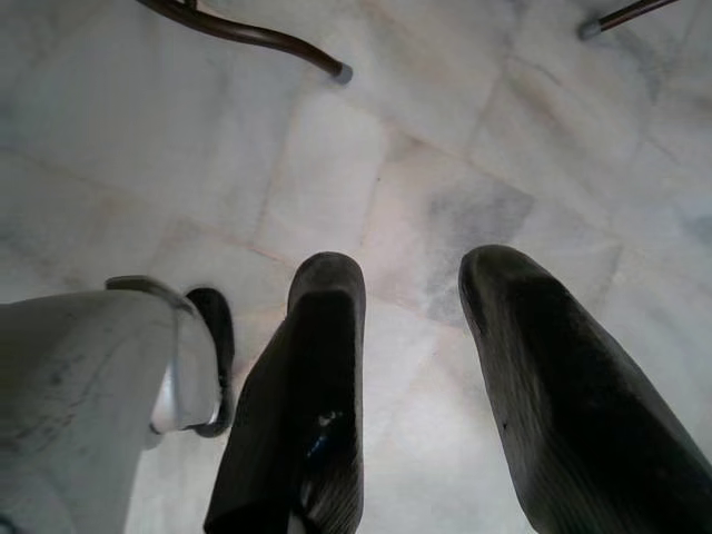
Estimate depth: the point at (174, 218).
Roughly 60.4 cm.
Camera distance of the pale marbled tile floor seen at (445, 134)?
The depth is 68.9 cm.
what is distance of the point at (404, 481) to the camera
The camera is 65.0 cm from the point at (404, 481).
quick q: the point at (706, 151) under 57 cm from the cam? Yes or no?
no
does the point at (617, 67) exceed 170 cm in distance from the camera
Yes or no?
no
